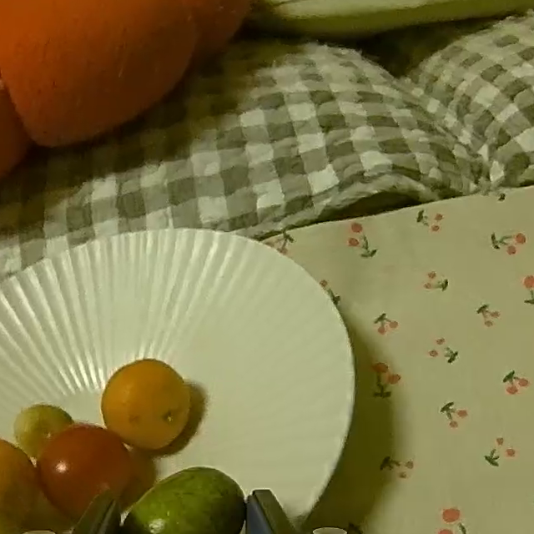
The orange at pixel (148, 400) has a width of thirty-five millimetres.
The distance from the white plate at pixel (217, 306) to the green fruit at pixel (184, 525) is one hundred sixty-two millimetres.
